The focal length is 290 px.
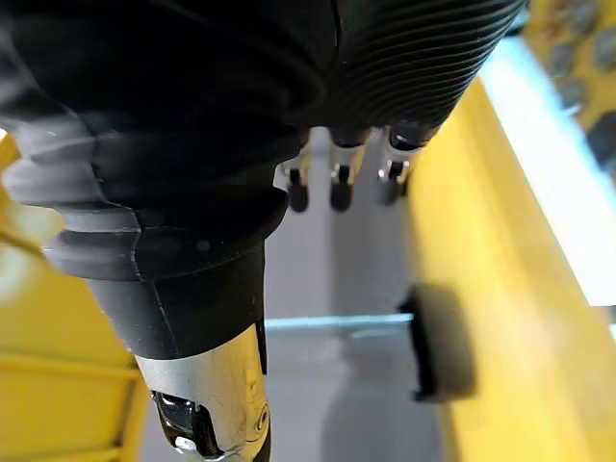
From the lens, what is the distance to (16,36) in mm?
40

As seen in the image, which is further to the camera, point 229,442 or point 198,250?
point 229,442

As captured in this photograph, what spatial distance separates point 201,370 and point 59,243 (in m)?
0.057

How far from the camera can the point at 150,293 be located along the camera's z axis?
7.3 cm

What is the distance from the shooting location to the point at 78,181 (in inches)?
2.03

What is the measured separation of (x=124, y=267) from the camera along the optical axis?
6.4 cm

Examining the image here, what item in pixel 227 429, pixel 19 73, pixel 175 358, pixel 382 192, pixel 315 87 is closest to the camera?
pixel 19 73

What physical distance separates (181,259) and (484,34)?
8.1 cm

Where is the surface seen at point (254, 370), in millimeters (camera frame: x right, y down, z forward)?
(-18, 50, 116)

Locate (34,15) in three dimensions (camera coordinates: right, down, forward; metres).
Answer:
(-0.039, -0.033, 0.041)

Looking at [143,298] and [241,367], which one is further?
[241,367]

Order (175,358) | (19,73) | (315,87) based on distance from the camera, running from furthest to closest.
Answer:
(175,358), (315,87), (19,73)

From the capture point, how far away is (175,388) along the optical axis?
99 mm

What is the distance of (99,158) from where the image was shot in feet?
0.163

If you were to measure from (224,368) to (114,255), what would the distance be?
0.190 ft

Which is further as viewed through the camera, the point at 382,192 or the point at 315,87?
the point at 382,192

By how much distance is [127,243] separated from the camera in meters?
0.062

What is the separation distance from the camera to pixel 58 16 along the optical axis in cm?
3.6

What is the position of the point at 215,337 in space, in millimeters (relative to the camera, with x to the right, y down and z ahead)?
(-26, 29, 90)

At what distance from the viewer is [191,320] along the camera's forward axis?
82 mm

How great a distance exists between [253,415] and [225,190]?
0.371ft

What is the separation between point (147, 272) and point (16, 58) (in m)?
0.042
